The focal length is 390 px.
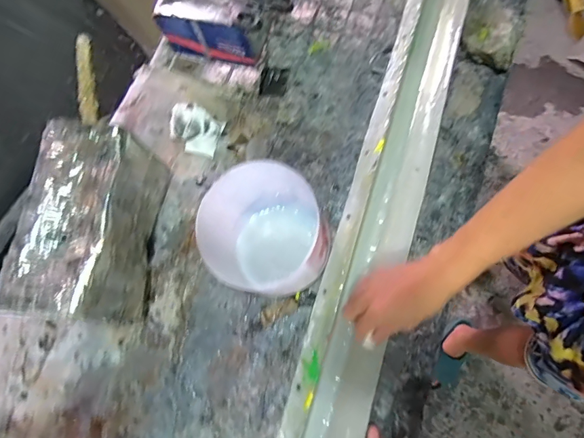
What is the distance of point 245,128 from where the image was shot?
0.675 meters

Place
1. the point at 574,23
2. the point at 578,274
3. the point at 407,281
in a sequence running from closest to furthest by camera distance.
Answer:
the point at 407,281
the point at 578,274
the point at 574,23

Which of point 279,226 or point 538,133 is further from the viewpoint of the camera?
point 538,133

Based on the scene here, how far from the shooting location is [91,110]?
525mm

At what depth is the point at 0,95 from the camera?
1.166 meters

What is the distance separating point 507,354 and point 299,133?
715 mm

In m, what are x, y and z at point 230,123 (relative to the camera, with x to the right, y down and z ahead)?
(-0.104, -0.165, 0.679)

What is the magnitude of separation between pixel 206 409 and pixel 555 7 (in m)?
2.040

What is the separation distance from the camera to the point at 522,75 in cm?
160.0

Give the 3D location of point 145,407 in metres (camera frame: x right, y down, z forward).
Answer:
(-0.210, 0.273, 0.579)

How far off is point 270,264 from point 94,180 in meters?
0.258

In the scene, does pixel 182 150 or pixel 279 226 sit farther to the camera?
pixel 182 150

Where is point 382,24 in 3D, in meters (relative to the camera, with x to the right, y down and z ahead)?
(0.166, -0.355, 0.698)

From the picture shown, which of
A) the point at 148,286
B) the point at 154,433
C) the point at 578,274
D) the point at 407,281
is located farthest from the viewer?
the point at 148,286

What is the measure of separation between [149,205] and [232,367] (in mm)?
277

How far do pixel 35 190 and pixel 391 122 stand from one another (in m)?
0.485

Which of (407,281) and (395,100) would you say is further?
(395,100)

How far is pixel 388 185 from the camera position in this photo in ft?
1.831

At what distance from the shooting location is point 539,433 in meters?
1.147

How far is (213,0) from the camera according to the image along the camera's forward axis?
63.4 cm

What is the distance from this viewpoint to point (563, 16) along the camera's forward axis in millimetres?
1604

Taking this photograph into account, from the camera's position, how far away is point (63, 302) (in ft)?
1.489

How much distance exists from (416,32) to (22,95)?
1145mm
